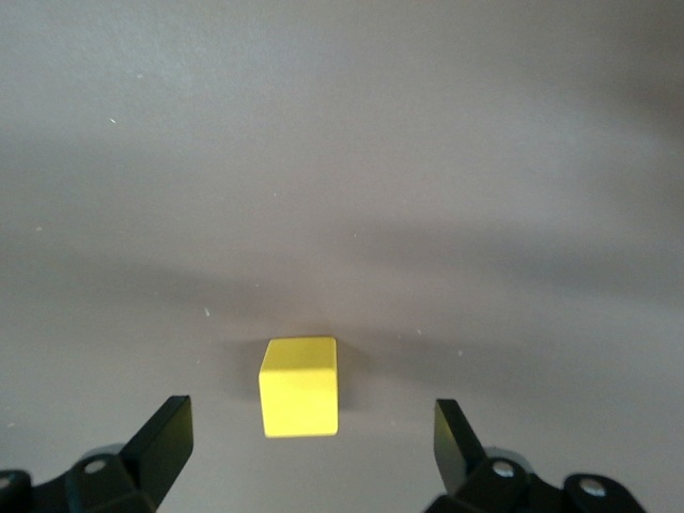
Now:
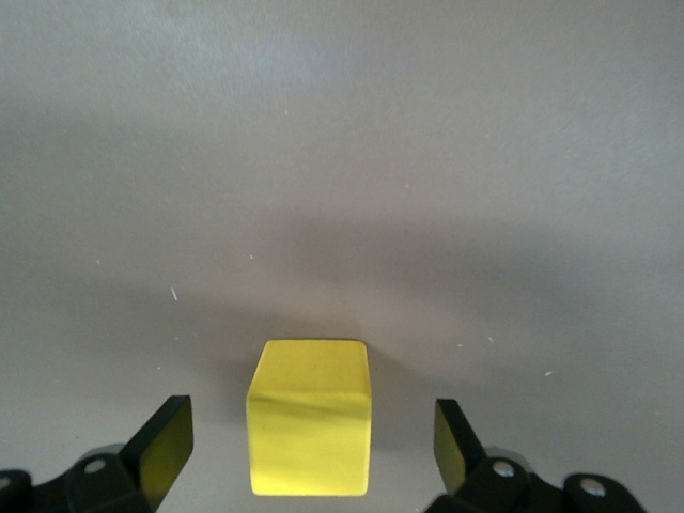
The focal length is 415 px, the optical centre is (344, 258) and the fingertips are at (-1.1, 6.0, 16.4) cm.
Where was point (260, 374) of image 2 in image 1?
[266, 361]
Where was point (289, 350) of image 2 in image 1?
[285, 345]
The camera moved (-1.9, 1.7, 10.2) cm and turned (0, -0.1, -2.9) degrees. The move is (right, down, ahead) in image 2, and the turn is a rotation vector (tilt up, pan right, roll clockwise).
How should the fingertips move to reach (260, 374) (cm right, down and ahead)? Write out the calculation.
In image 1: (266, 361)
Lens distortion: small
Without the rotation = (266, 361) rotated by (0, 0.1, 2.9) degrees = (262, 357)
Shift in y = 357 - 374 = -17 px
Pixels from centre = 357 - 258 = 99 px
Depth = (focal length · move down - pixels from centre · move ahead) / shift = (415 · 1.7 - 99 · 10.2) / (-17) = (705.5 - 1009.8) / (-17) = -304.3 / (-17) = 17.9 cm
Right of the camera = (x - centre x) · depth / focal length = (260 - 344) · 17.9 / 415 = -3.6 cm
Down from the camera = (y - centre y) · depth / focal length = (374 - 258) · 17.9 / 415 = 5.0 cm
Offset = (right, down, depth) - fingertips = (-3.6, 5.0, 17.9) - (-1.1, 6.0, 16.4) = (-2.5, -1.0, 1.5) cm
Between the fingers? no
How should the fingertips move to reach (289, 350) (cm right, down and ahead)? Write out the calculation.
In image 1: (285, 345)
Lens distortion: small
Without the rotation = (285, 345) rotated by (0, 0.1, 2.9) degrees = (281, 342)
Shift in x = 281 - 289 = -8 px, too small to triangulate
Depth by eye ≈ 19.9 cm
Right of the camera = (x - centre x) · depth / focal length = (289 - 344) · 19.9 / 415 = -2.6 cm
Down from the camera = (y - centre y) · depth / focal length = (350 - 258) · 19.9 / 415 = 4.4 cm
Offset = (right, down, depth) - fingertips = (-2.6, 4.4, 19.9) - (-1.1, 6.0, 16.4) = (-1.5, -1.6, 3.5) cm
Between the fingers? no
